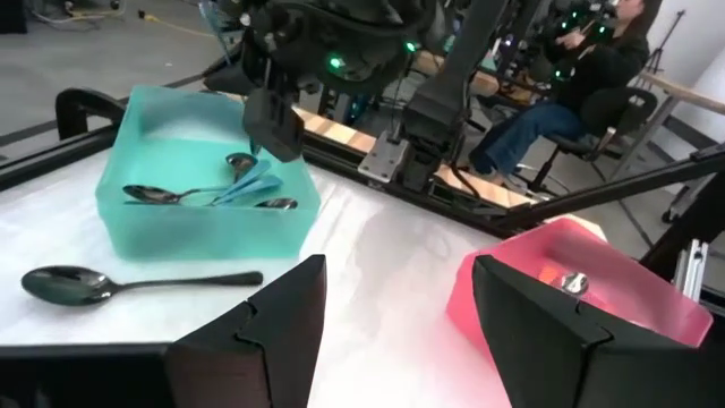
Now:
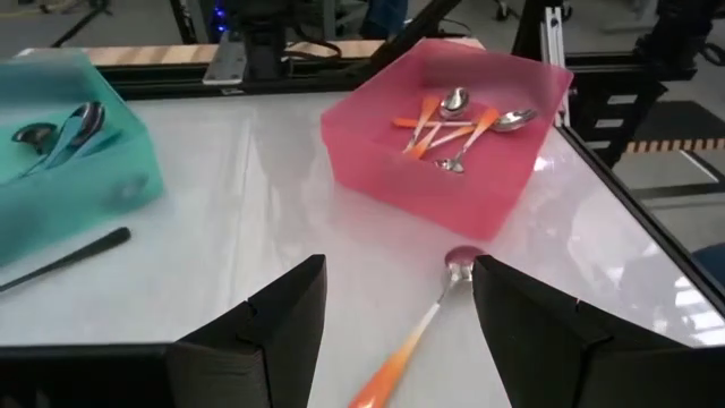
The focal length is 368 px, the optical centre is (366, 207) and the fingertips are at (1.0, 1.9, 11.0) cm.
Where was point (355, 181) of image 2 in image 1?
[460, 317]
